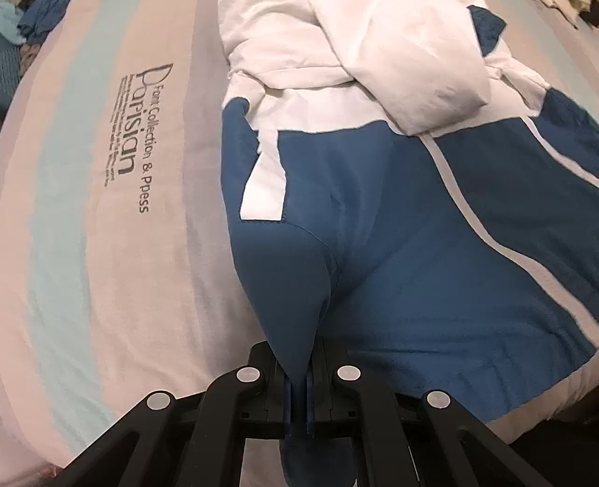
Question: Guess how far the point at column 430, row 279 is from the lens. Roughly is fine. Tell me briefly.
Answer: Roughly 227 mm from the viewpoint.

Question: Which has the lower depth value, the point at column 302, row 387 or the point at column 249, row 18? Tell me briefly.
Answer: The point at column 302, row 387, I think.

Question: Please tell me the depth of the point at column 76, row 404 as seen from the camera. Roughly is fine. Answer in a sentence.
Answer: It's roughly 217 mm from the lens.

